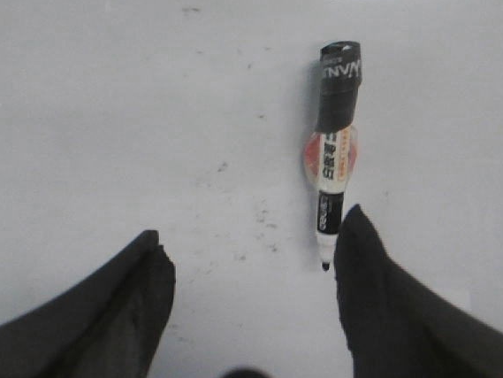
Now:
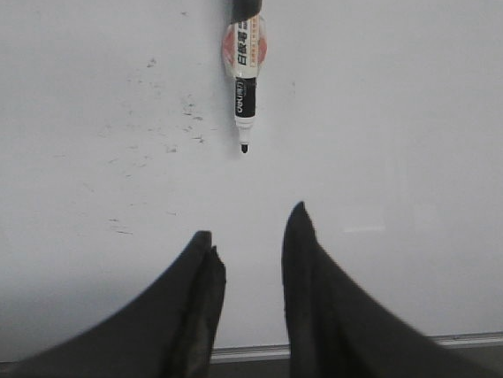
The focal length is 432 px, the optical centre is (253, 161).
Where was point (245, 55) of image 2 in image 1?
[332, 168]
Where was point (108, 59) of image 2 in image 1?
[176, 162]
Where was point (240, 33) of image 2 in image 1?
[327, 145]
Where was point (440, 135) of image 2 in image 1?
out of view
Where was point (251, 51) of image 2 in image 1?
[340, 165]
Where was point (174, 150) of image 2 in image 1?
[243, 257]
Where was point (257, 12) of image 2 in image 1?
[349, 124]
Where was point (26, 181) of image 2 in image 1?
hidden
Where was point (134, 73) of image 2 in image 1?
[204, 177]
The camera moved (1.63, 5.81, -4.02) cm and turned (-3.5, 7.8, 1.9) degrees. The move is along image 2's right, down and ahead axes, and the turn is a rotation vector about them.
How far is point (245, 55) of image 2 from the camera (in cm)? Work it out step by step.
Match in image 1: (332, 168)
Lens distortion: small
Corrected for the turn = (332, 168) rotated by (3.5, -7.8, -1.9) degrees = (272, 140)
Disparity in y = 140 - 55 = 85 px
Pixels from centre = 140 - 161 = -21 px
Depth = (focal length * move down - pixels from centre * move ahead) / disparity = (432 * 5.81 - (-21) * (-4.02)) / 85 = (2509.92 - 84.42) / 85 = 2425.5 / 85 = 28.5 cm
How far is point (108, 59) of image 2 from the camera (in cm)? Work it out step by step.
Match in image 1: (176, 162)
Lens distortion: small
Corrected for the turn = (176, 162) rotated by (3.5, -7.8, -1.9) degrees = (113, 139)
Disparity in y = 139 - 59 = 80 px
Pixels from centre = 139 - 161 = -22 px
Depth = (focal length * move down - pixels from centre * move ahead) / disparity = (432 * 5.81 - (-22) * (-4.02)) / 80 = (2509.92 - 88.44) / 80 = 2421.48 / 80 = 30.3 cm
